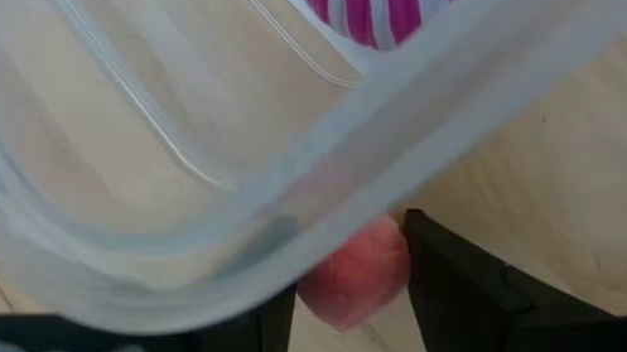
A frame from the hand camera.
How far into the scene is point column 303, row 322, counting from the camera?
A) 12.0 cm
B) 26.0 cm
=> A
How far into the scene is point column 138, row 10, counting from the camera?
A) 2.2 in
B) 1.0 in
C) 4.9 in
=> C
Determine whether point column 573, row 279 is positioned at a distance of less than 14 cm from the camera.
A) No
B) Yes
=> B
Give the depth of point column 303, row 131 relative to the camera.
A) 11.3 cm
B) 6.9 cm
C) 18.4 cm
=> A
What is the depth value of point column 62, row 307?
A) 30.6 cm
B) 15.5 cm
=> B
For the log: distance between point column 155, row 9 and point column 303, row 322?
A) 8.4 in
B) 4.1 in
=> B
